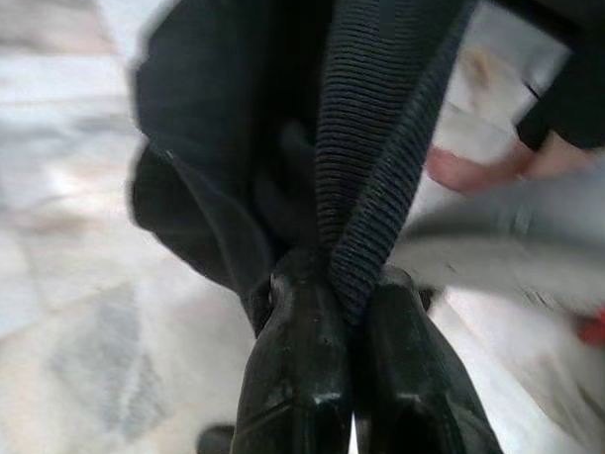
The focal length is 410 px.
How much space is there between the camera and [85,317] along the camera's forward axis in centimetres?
70.6

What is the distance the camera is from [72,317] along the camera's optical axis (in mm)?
702

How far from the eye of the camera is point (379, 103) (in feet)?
0.279

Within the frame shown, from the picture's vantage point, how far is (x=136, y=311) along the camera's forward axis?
73.0 cm

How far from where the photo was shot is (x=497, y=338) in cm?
103.0

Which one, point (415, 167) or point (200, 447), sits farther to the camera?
point (200, 447)

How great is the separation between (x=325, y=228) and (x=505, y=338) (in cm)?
112.9

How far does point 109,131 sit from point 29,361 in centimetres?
47.4

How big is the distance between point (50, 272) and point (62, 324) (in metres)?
0.102

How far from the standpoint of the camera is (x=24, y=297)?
69.7cm

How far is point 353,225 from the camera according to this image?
70 mm

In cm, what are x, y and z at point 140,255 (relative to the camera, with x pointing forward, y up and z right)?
(77.2, -5.5, -31.3)

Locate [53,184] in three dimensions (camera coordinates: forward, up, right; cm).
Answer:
(80.0, 8.5, -49.8)

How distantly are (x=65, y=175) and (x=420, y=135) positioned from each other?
0.898 metres

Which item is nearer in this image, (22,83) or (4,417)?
(4,417)

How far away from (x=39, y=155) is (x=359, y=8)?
909mm

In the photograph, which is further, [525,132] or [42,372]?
[525,132]

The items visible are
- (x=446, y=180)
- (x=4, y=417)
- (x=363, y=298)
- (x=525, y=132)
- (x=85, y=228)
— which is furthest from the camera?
(x=446, y=180)

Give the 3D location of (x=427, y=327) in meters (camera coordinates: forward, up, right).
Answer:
(0.064, -0.016, 0.020)

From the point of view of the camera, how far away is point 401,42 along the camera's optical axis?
0.090 m

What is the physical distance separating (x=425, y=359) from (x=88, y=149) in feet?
3.031

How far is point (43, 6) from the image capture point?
912 mm

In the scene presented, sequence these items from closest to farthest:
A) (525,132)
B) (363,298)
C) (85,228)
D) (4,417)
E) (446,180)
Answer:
(363,298)
(4,417)
(85,228)
(525,132)
(446,180)
